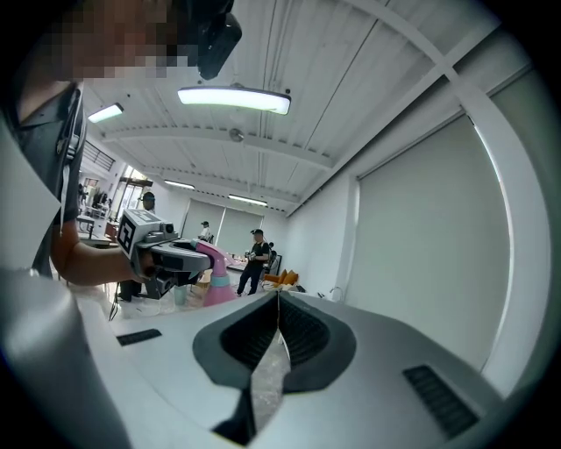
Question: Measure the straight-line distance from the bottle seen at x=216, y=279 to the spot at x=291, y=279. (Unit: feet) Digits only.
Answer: 9.1

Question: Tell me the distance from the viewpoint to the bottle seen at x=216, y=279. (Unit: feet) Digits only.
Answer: 0.7

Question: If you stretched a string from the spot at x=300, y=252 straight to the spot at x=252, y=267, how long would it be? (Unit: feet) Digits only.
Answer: 3.8

